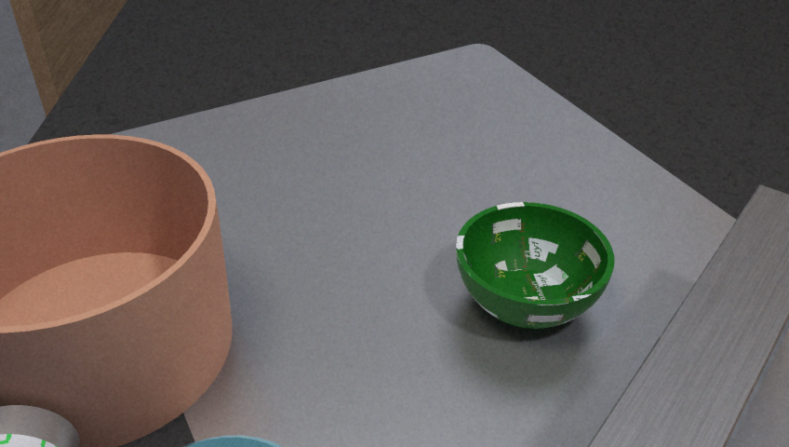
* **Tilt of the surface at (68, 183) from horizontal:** 89 degrees
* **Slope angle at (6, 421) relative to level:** 3 degrees
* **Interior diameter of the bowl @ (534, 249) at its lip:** 79 mm
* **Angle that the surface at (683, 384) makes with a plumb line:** 90 degrees
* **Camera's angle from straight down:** 51 degrees
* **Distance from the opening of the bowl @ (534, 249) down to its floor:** 35 mm
